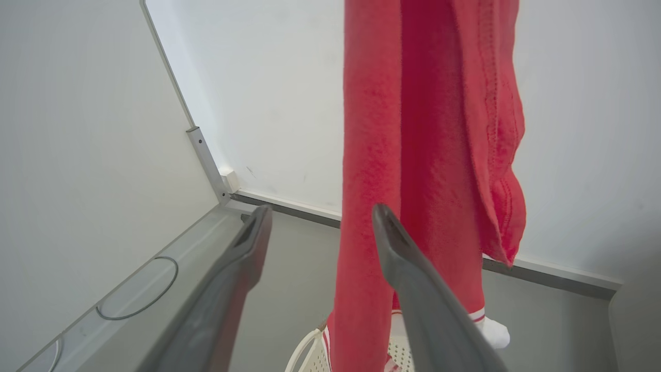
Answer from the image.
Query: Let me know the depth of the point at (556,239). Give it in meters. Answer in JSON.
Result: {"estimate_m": 0.503}
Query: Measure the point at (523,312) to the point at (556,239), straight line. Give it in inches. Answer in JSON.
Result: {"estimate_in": 6.7}
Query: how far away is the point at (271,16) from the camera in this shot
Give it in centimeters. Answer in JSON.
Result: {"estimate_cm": 57.2}
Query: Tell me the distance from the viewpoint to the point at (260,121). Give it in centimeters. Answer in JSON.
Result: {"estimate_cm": 76.7}
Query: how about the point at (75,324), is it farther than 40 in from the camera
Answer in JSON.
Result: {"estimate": false}
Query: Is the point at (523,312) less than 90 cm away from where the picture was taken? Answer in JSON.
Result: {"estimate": true}
